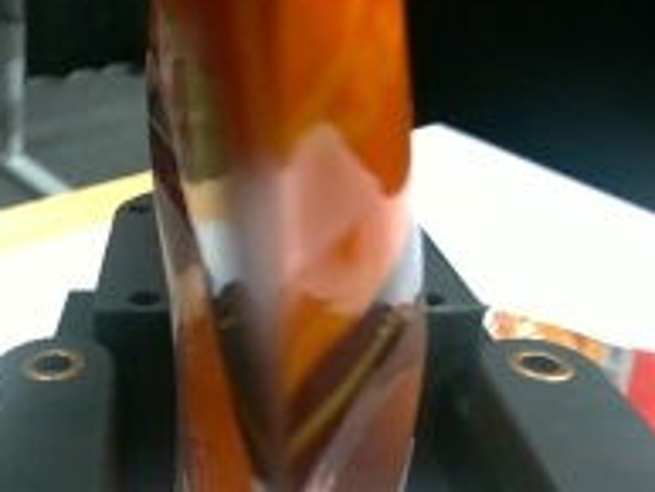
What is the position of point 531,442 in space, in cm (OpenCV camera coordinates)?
(1.8, 1.8, 6.9)

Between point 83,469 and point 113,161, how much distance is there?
2040 mm

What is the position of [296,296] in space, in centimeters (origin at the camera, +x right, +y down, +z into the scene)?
(-0.3, 0.4, 6.4)

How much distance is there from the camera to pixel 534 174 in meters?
0.674

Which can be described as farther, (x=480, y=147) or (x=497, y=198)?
(x=480, y=147)

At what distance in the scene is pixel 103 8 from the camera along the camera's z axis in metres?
2.427

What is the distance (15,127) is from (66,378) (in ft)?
6.335

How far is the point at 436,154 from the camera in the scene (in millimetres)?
667

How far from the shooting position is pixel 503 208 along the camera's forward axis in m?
0.591

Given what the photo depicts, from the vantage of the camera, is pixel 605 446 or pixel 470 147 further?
pixel 470 147

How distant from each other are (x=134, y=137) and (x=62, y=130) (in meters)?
0.212

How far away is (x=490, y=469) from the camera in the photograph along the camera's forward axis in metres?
0.076

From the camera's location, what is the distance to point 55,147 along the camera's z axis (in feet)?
6.544

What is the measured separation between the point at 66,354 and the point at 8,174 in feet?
6.368

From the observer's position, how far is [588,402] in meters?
0.077

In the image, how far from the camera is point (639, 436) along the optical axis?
0.073 metres

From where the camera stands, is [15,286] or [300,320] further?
[15,286]

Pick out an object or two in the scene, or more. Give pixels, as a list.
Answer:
- pack [290,205]
